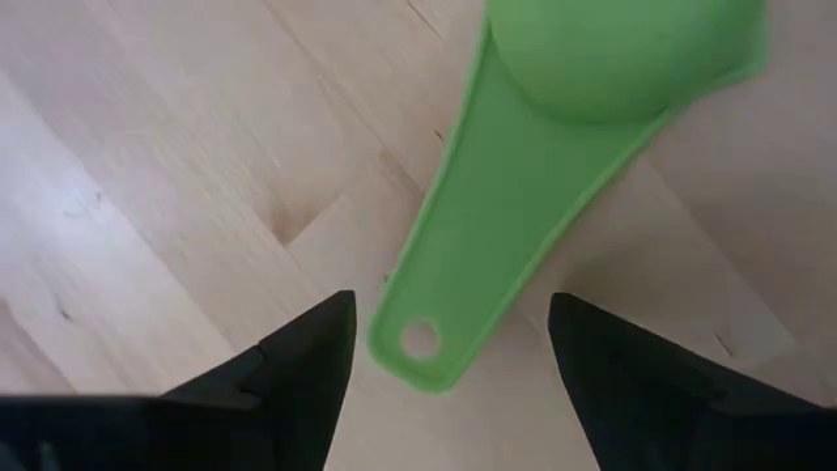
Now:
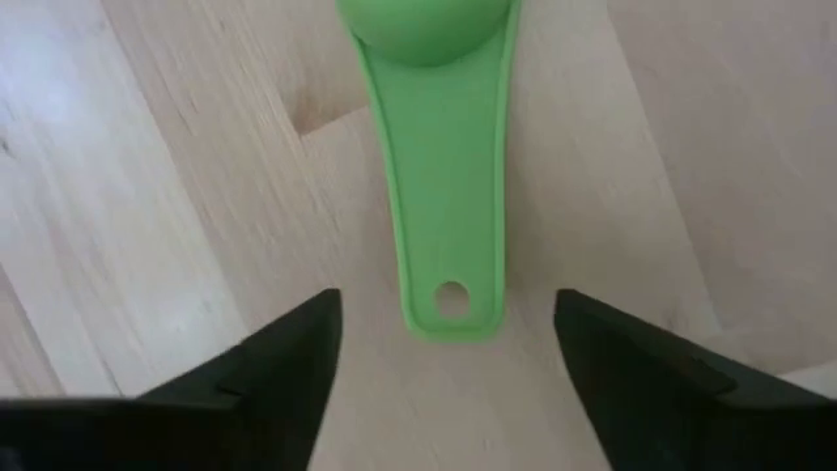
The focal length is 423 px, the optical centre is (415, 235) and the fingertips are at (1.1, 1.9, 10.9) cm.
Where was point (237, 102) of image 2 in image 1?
[223, 231]
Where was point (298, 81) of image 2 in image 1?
[268, 198]
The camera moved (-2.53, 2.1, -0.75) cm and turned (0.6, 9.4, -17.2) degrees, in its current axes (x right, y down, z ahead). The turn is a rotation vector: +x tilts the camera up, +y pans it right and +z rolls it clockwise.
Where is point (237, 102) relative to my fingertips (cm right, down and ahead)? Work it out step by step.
Same point in image 1: (223, 231)
Lens distortion: small
Corrected for the turn = (223, 231) rotated by (-0.6, -9.4, 17.2) degrees = (143, 162)
Disparity in x = 143 - 237 = -94 px
Pixels from centre = 143 - 415 = -272 px
Depth = (focal length * move right - pixels from centre * move ahead) / disparity = (423 * (-2.53) - (-272) * (-0.75)) / (-94) = (-1070.19 - 204) / (-94) = -1274.19 / (-94) = 13.6 cm
Right of the camera = (x - centre x) * depth / focal length = (237 - 415) * 13.6 / 423 = -5.7 cm
Down from the camera = (y - centre y) * depth / focal length = (102 - 235) * 13.6 / 423 = -4.3 cm
Offset = (right, down, depth) - fingertips = (-5.7, -4.3, 13.6) - (1.1, 1.9, 10.9) = (-6.8, -6.2, 2.7) cm
Between the fingers? no
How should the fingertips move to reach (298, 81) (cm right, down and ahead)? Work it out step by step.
Same point in image 1: (268, 198)
Lens distortion: small
Corrected for the turn = (268, 198) rotated by (-0.6, -9.4, 17.2) degrees = (205, 144)
Disparity in x = 205 - 298 = -93 px
Pixels from centre = 205 - 415 = -210 px
Depth = (focal length * move right - pixels from centre * move ahead) / disparity = (423 * (-2.53) - (-210) * (-0.75)) / (-93) = (-1070.19 - 157.5) / (-93) = -1227.69 / (-93) = 13.2 cm
Right of the camera = (x - centre x) * depth / focal length = (298 - 415) * 13.2 / 423 = -3.7 cm
Down from the camera = (y - centre y) * depth / focal length = (81 - 235) * 13.2 / 423 = -4.8 cm
Offset = (right, down, depth) - fingertips = (-3.7, -4.8, 13.2) - (1.1, 1.9, 10.9) = (-4.8, -6.7, 2.3) cm
Between the fingers? no
